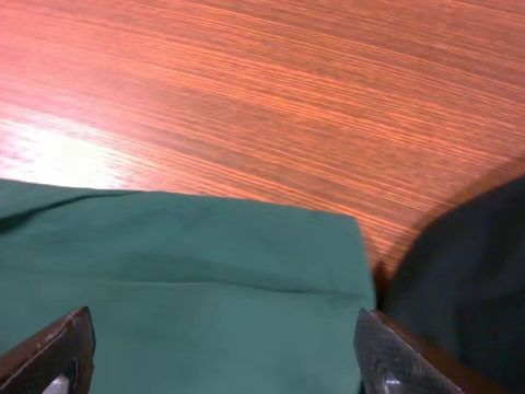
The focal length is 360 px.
- I need to center on the black garment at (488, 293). Shift left or right?
- right
- How far is it from the fingertips to the green cloth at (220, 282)? Use cm. No need to be exact.
- ~12cm
- What distance is the black garment from the camera at? Use cm. No need to be exact.
- ~18cm
